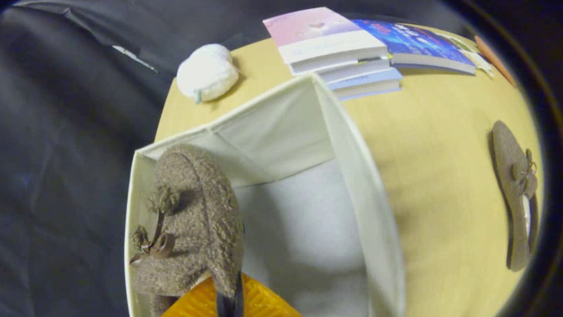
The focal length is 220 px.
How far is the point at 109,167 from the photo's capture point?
0.440m

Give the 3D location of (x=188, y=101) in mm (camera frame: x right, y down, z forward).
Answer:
(-226, -177, 509)

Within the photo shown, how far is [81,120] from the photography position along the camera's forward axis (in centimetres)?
37.4

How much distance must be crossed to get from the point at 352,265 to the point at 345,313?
0.244 feet

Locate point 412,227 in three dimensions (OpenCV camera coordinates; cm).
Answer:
(17.4, 8.8, 22.9)

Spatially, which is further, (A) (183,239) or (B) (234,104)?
(B) (234,104)

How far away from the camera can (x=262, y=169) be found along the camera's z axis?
0.262 meters

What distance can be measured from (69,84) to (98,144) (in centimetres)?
23.1

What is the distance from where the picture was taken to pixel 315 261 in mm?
240

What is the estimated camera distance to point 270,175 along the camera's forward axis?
0.285 metres

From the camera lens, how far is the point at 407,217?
23.8 cm

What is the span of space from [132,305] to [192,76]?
17.05 inches

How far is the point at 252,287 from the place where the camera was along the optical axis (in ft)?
0.337

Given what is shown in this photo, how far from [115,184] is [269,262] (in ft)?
1.543

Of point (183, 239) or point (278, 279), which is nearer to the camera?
point (183, 239)

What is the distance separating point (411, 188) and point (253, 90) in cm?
35.0

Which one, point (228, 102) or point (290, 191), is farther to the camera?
point (228, 102)

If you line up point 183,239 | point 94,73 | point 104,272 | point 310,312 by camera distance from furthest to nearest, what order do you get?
1. point 94,73
2. point 104,272
3. point 310,312
4. point 183,239

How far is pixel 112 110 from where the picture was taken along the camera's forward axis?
18.82 inches

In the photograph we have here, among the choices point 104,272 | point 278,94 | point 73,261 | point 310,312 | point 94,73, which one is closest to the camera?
point 278,94

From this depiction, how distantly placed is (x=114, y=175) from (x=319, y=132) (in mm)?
530

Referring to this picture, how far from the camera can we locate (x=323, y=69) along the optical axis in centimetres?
29.3

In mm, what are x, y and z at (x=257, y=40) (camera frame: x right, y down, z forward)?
(-51, -474, 645)
